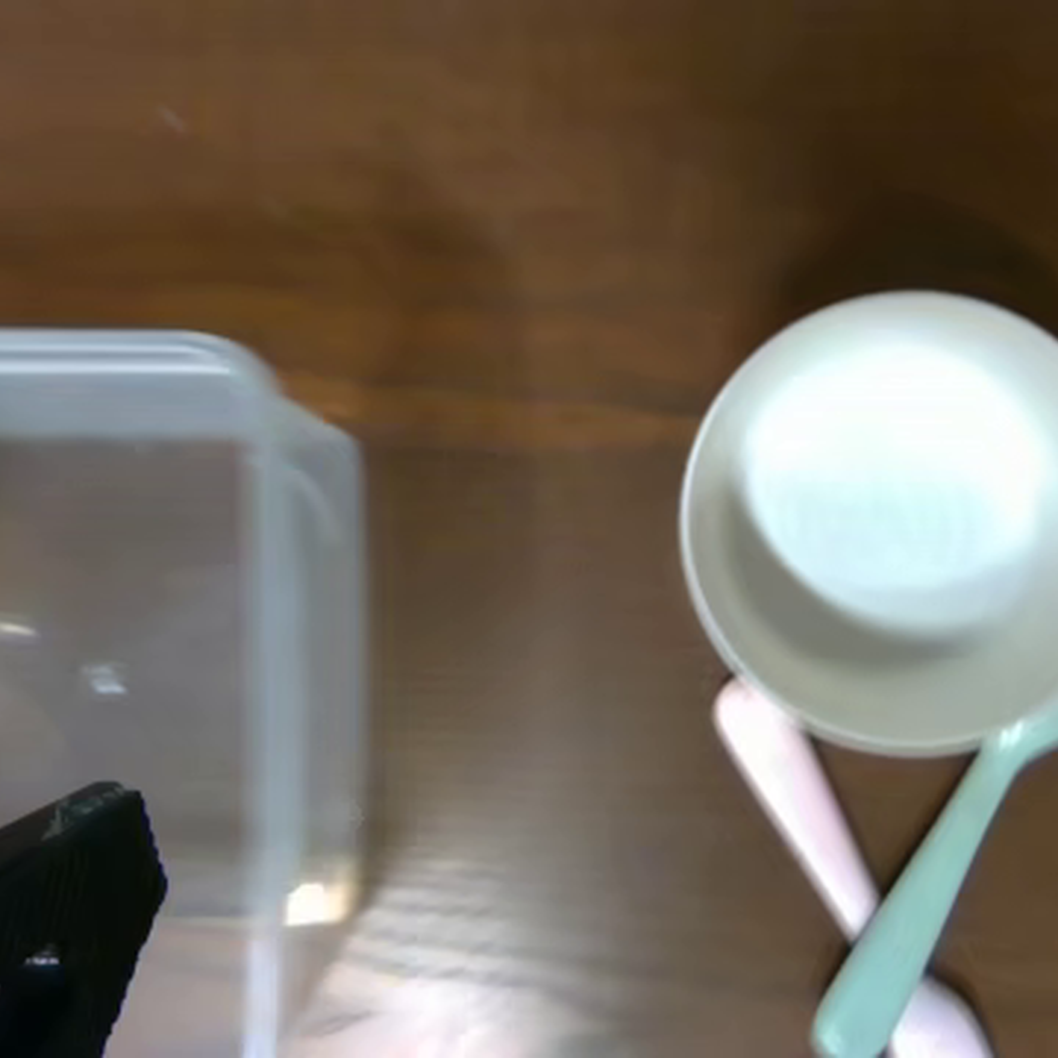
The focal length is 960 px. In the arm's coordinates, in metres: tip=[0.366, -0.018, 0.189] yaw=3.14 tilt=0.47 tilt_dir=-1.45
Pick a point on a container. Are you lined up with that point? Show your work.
Container: at (113, 495)
Where the gripper would land: (638, 662)
Offset right in the image: about -0.172 m
Offset up in the image: about 0.052 m
Image right, in the arm's axes = (cos(yaw), sin(yaw)) = (cos(3.14), sin(3.14)) = (-1.000, 0.002)
Image up, in the arm's axes = (-sin(yaw), cos(yaw)) = (-0.002, -1.000)
Move = offset right * image right + offset up * image up = -0.172 * (-1.000, 0.002) + 0.052 * (-0.002, -1.000) = (0.172, -0.052) m
Goal = tip + move = (0.366, -0.018) + (0.172, -0.052) = (0.538, -0.070) m
Distance to move = sqrt(0.172^2 + (-0.052)^2) = 0.180 m
Lined up (within 0.02 m)? 0.180 >= 0.02, so no
